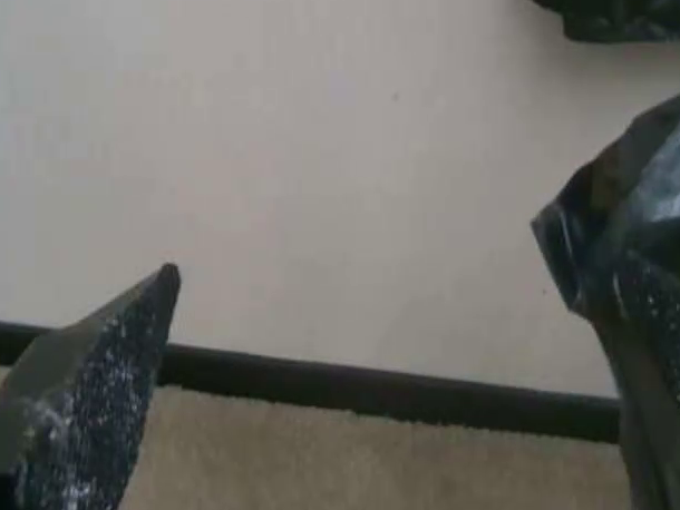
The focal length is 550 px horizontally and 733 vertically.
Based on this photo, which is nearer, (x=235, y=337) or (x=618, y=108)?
(x=618, y=108)

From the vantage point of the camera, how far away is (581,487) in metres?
0.659

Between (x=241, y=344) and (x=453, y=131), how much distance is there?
0.331 meters

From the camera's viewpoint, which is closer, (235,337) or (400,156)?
(400,156)

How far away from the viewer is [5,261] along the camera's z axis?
65.3cm

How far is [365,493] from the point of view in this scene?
2.096ft

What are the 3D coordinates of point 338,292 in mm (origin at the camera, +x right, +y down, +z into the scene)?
(0, 33, 645)

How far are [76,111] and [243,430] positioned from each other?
0.337 m

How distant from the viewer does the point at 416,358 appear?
0.682 m

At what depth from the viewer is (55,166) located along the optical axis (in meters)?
0.587

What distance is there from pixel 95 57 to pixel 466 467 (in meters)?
0.537

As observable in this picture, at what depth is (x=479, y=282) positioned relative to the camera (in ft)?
2.050

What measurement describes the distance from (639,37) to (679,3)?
35 mm

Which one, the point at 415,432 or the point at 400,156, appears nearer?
the point at 400,156

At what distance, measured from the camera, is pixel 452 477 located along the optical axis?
0.658 metres

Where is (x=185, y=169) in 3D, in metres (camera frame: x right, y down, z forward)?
(-0.163, -0.068, 0.582)

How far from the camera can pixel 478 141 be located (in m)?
0.549

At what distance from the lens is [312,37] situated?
1.662ft

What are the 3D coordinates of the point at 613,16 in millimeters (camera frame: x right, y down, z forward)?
(231, -151, 443)

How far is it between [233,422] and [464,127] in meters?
0.391

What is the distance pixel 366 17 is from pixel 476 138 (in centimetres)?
14.8
